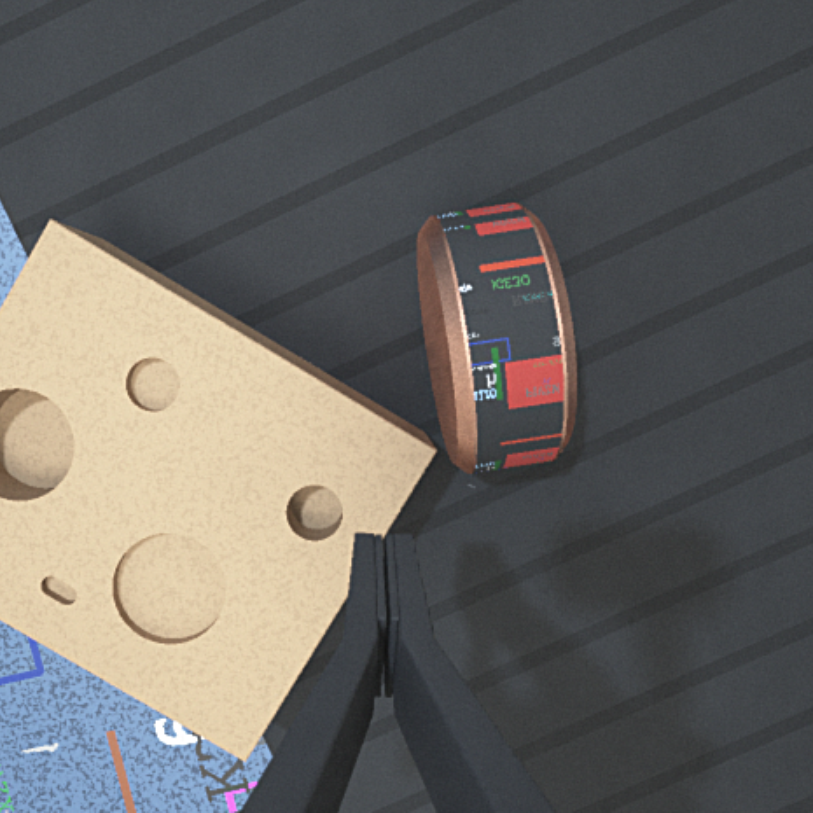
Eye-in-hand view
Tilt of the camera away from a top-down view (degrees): 6°
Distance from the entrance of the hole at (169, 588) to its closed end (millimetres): 5 mm
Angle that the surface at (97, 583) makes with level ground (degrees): 0°
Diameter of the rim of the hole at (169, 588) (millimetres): 38 mm
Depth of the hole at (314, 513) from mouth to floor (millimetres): 15 mm
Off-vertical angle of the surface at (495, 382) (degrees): 76°
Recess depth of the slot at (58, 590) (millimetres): 4 mm
